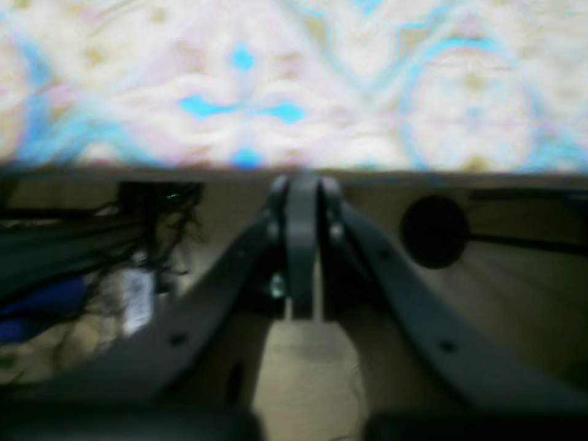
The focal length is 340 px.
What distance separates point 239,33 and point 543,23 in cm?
17.8

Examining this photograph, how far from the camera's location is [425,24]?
17.6 centimetres

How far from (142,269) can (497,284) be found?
1.001 meters

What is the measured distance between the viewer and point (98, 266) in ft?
1.517

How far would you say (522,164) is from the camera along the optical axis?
0.188m

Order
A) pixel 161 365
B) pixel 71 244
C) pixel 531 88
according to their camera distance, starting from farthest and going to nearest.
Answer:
1. pixel 71 244
2. pixel 531 88
3. pixel 161 365

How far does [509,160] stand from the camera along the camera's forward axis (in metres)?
0.186

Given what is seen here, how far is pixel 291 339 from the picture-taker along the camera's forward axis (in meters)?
0.949

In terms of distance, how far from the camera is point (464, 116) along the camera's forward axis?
181mm

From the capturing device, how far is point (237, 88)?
160 mm

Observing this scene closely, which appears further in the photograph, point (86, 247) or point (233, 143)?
point (86, 247)

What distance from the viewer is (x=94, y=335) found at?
0.827 meters

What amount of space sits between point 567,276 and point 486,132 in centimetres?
117.1

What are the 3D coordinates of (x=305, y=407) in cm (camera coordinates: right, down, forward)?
(3.4, 53.8, 96.2)

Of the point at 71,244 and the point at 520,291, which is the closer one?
the point at 71,244

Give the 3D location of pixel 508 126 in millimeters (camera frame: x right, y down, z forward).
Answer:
(123, -54, 186)

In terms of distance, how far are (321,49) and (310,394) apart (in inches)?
38.92

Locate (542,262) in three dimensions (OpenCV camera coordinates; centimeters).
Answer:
(78.2, 13.2, 101.6)

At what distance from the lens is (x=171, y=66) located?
0.505 ft

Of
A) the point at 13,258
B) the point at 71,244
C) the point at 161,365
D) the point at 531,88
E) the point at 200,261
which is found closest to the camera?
the point at 161,365

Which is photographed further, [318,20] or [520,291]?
[520,291]

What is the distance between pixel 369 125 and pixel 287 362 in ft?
2.958
